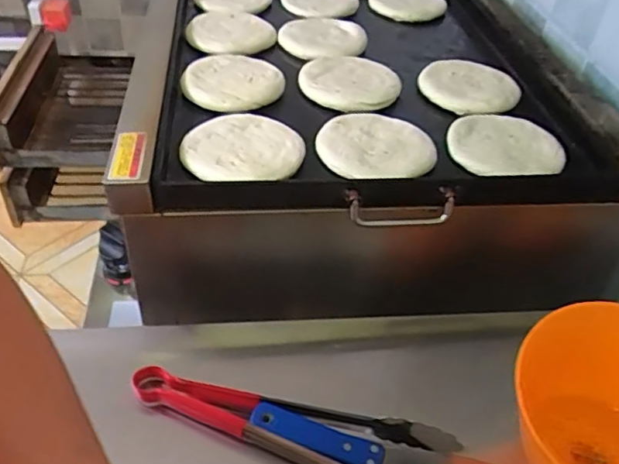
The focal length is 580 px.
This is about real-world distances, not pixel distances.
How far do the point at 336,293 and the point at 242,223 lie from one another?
135mm

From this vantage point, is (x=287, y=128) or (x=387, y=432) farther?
(x=287, y=128)

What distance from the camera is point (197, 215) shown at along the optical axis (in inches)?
23.00

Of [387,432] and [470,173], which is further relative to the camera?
[470,173]

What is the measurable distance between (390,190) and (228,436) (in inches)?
11.19

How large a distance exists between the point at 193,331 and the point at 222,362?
100 mm

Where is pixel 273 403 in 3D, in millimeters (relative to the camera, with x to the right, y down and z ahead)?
(-32, 152, 514)

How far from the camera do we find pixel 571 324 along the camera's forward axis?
1.678 feet

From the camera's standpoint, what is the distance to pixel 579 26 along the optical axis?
3.551 feet

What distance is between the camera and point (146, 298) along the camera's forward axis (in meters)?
0.650

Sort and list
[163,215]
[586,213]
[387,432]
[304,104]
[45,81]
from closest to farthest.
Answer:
[387,432]
[163,215]
[586,213]
[304,104]
[45,81]

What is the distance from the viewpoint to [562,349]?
52.0 centimetres

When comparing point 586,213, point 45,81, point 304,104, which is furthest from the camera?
point 45,81

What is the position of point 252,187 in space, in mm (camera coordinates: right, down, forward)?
(-56, -44, 569)

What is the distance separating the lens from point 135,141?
0.587m

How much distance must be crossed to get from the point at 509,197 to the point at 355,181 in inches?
6.55

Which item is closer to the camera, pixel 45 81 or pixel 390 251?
pixel 390 251

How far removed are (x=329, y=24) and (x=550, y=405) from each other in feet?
2.089

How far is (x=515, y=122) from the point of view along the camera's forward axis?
28.37 inches

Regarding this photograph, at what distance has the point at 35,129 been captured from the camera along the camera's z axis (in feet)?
2.591

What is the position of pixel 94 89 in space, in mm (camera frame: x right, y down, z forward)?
(-331, -219, 888)

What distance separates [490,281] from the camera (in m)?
0.680

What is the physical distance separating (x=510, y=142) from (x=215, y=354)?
42.7cm
